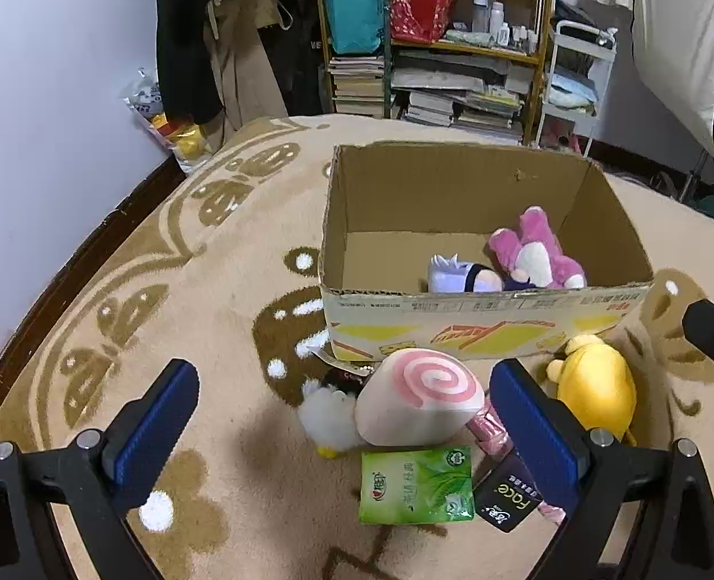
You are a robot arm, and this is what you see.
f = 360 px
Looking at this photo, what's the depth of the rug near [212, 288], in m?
0.331 m
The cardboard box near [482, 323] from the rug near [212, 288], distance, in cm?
25.1 cm
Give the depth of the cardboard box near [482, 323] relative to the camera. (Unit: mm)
225 mm
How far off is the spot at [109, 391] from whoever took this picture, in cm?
26.4 cm
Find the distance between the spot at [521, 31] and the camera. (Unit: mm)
794 mm
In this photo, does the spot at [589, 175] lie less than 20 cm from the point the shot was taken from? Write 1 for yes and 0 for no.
0
